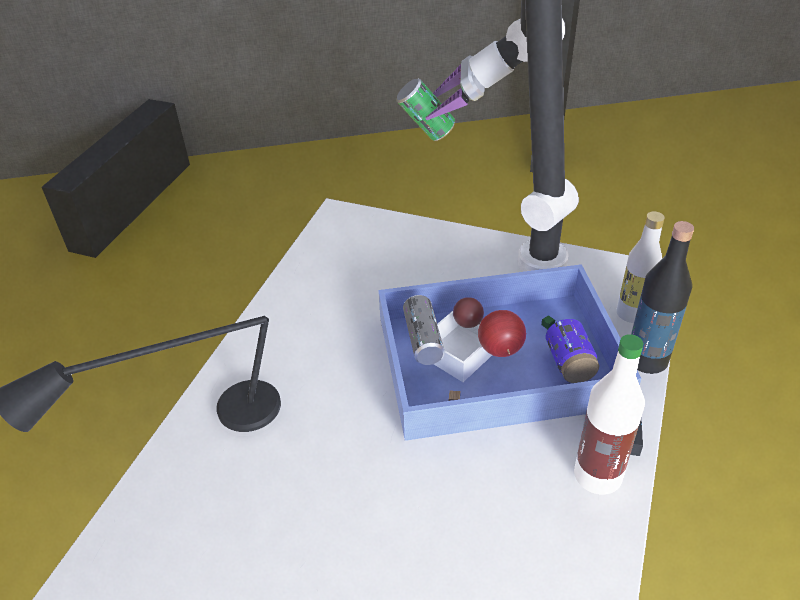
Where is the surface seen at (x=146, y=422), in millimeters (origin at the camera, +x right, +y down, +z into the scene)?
(-838, 405, 2505)

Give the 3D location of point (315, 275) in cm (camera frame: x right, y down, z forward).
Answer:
(-17.7, -5.1, 159.0)

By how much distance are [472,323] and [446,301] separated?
0.12 m

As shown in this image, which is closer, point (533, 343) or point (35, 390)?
point (35, 390)

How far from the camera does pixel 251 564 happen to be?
3.652ft

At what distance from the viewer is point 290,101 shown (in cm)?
363.3

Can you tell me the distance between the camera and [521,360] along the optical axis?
1.39 metres

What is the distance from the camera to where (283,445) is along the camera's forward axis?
1270mm

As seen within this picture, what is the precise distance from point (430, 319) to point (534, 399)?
9.01 inches

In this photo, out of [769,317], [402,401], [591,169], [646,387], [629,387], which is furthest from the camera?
[591,169]

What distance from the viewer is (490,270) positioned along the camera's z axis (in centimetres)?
158.5

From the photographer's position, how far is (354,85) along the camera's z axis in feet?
11.95

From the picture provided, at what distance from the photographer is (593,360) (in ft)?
4.28

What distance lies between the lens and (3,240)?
10.704ft

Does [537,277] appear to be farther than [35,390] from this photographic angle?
Yes

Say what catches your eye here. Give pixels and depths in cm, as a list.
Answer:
- can (423,330): 131.1 cm

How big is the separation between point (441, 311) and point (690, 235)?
497 millimetres

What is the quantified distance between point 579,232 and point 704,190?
66.8cm
